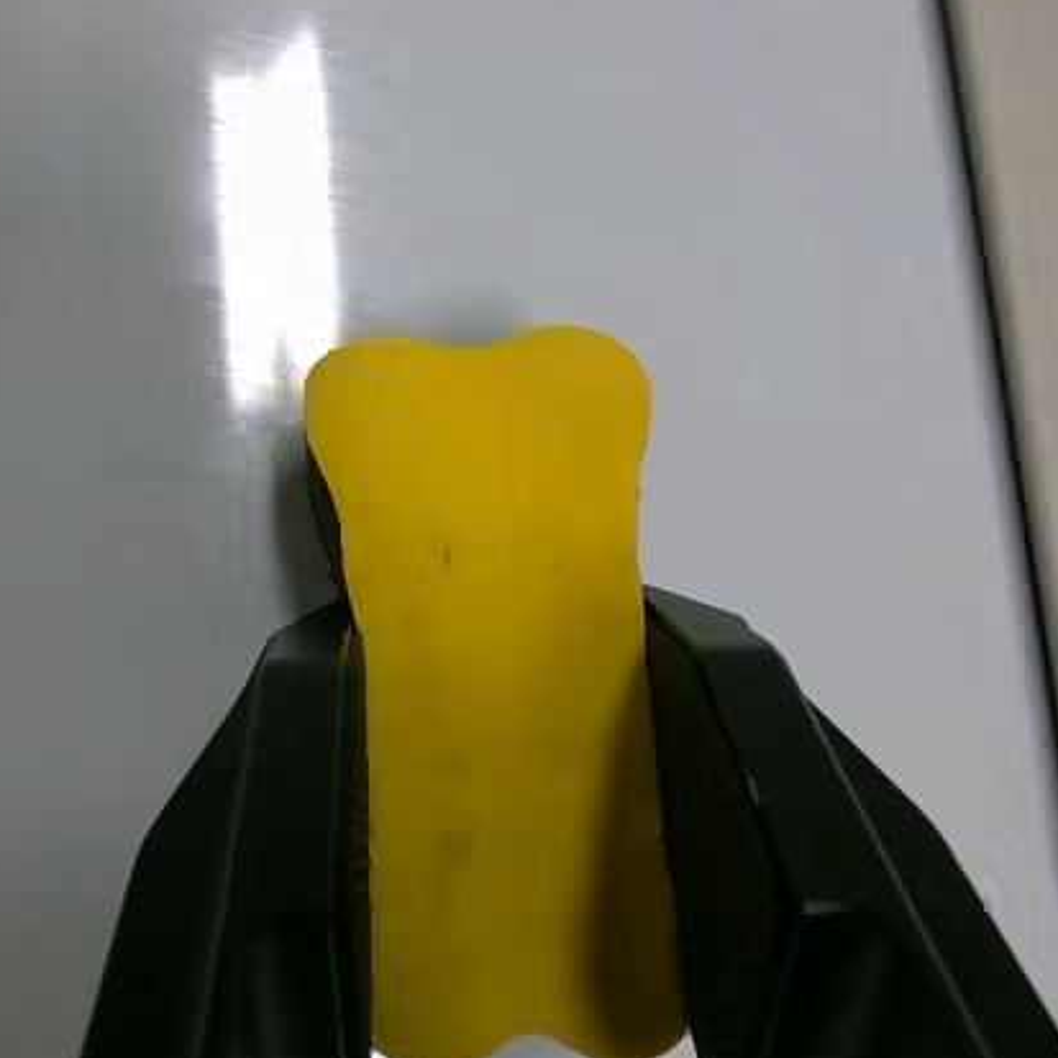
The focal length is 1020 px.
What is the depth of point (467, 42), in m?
0.133
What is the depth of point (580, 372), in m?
0.095
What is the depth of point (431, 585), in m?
0.088
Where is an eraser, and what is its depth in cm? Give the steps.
Location: (488, 672)
Opposite edges: (474, 343), (514, 1038)
Size in pixels = √((514 − 474)² + (1038 − 343)²) = 696 px
Real size ≈ 6.0 cm
Distance from the camera = focal length × real size / size in pixels = 1020 × 6.0 / 696 = 8.8 cm
